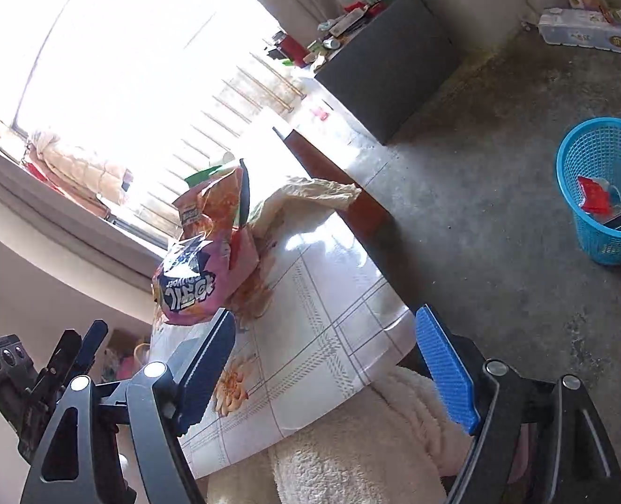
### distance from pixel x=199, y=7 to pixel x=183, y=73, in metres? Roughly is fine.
About 0.6 m.

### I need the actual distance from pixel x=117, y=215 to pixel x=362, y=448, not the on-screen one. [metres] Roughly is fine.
Straight line: 2.3 m.

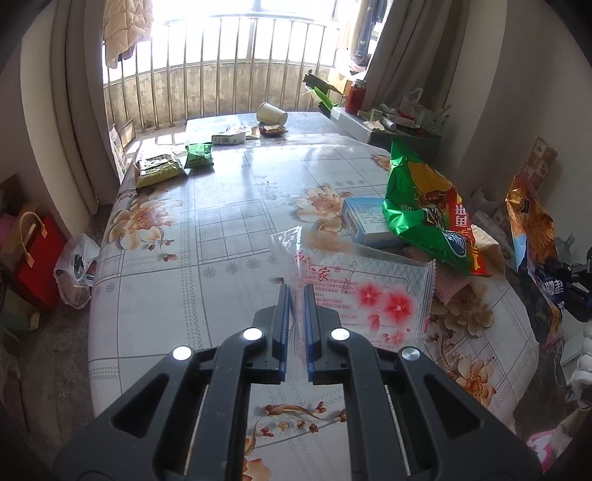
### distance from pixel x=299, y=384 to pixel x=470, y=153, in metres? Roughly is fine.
About 1.5 m.

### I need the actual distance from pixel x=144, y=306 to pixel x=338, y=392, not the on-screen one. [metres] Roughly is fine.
Straight line: 0.2 m.

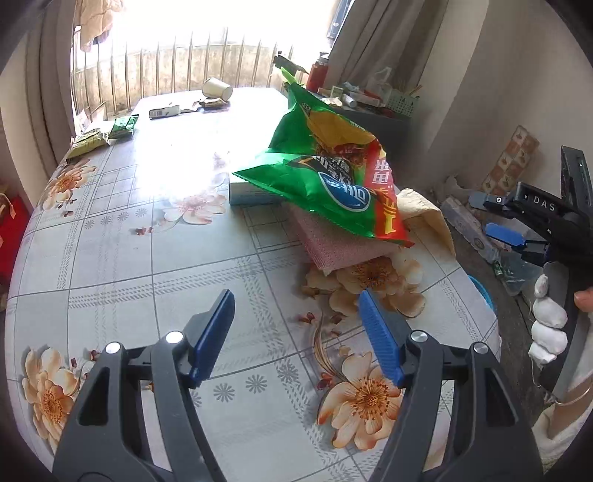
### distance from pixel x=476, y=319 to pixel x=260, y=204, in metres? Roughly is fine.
About 0.3 m.

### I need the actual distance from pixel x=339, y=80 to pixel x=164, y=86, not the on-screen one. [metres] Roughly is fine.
Straight line: 1.5 m.

